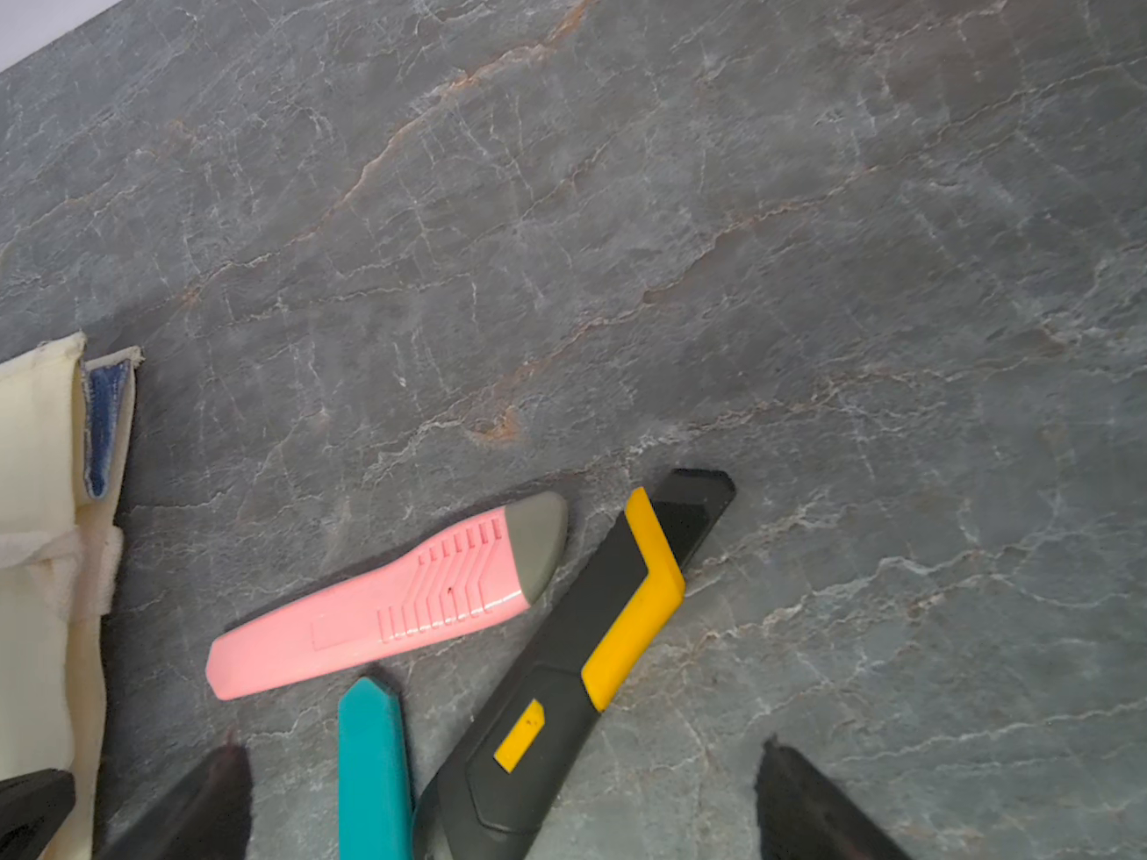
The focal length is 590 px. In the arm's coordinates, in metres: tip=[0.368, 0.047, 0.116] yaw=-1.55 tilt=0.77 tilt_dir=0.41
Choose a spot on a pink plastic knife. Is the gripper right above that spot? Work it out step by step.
Pink plastic knife: pixel (382, 605)
Spot straight below the gripper: (604, 704)
Gap right in the image ≈ -0.077 m
Gap up in the image ≈ 0.027 m
Image right, in the arm's axes = (cos(yaw), sin(yaw)) = (cos(-1.55), sin(-1.55)) = (0.021, -1.000)
Image up, in the arm's axes = (-sin(yaw), cos(yaw)) = (1.000, 0.021)
Move = gap right · image right + gap up · image up = -0.077 · (0.021, -1.000) + 0.027 · (1.000, 0.021) = (0.025, 0.078) m
New position = tip + move = (0.368, 0.047) + (0.025, 0.078) = (0.393, 0.125) m
Distance to move = √(0.025² + 0.078²) = 0.082 m
Lined up (within 0.02 m)? 0.082 ≥ 0.02, so no
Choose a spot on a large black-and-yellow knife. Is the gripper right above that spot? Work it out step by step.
Large black-and-yellow knife: pixel (555, 715)
Spot straight below the gripper: (604, 704)
Gap right in the image ≈ -0.013 m
Gap up in the image ≈ -0.003 m
Image right, in the arm's axes = (cos(yaw), sin(yaw)) = (cos(-1.55), sin(-1.55)) = (0.021, -1.000)
Image up, in the arm's axes = (-sin(yaw), cos(yaw)) = (1.000, 0.021)
Move = gap right · image right + gap up · image up = -0.013 · (0.021, -1.000) + (-0.003) · (1.000, 0.021) = (-0.003, 0.013) m
New position = tip + move = (0.368, 0.047) + (-0.003, 0.013) = (0.365, 0.060) m
Distance to move = √((-0.003)² + 0.013²) = 0.013 m
Lined up (within 0.02 m)? 0.013 < 0.02, so yes
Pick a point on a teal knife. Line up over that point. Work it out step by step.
Teal knife: pixel (374, 815)
Spot straight below the gripper: (604, 704)
Gap right in the image ≈ -0.079 m
Gap up in the image ≈ -0.036 m
Image right, in the arm's axes = (cos(yaw), sin(yaw)) = (cos(-1.55), sin(-1.55)) = (0.021, -1.000)
Image up, in the arm's axes = (-sin(yaw), cos(yaw)) = (1.000, 0.021)
Move = gap right · image right + gap up · image up = -0.079 · (0.021, -1.000) + (-0.036) · (1.000, 0.021) = (-0.038, 0.078) m
New position = tip + move = (0.368, 0.047) + (-0.038, 0.078) = (0.330, 0.125) m
Distance to move = √((-0.038)² + 0.078²) = 0.087 m
Lined up before the move (within 0.02 m)? 0.087 ≥ 0.02, so no
